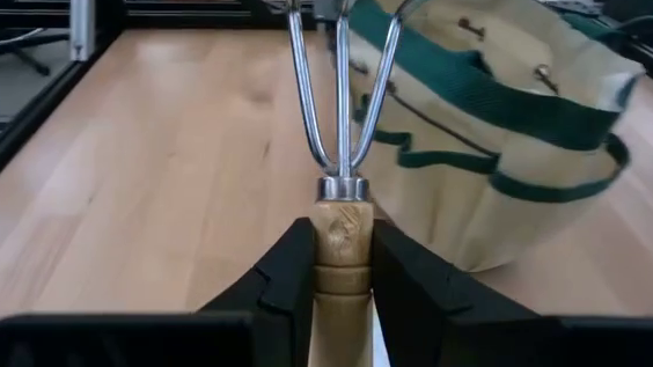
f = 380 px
estimated 3D distance, the surface at x=200, y=23 to the surface at x=514, y=339 - 59 cm.
larger camera distance the surface at x=197, y=305 or the surface at x=425, y=251 - The surface at x=197, y=305.
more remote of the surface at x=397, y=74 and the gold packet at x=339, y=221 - Gold packet not found.
